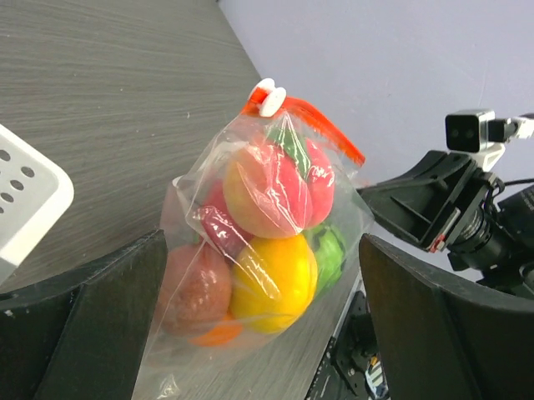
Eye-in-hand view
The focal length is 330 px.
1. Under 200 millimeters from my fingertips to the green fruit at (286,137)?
yes
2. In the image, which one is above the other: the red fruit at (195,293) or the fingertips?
the fingertips
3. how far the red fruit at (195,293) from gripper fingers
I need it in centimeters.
approx. 9.4 centimeters
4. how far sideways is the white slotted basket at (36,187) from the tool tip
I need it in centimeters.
left by 14.2 centimeters
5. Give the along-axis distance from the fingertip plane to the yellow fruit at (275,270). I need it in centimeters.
approx. 2.4 centimeters
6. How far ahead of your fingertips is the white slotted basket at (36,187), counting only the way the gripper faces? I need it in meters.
approx. 0.053 meters
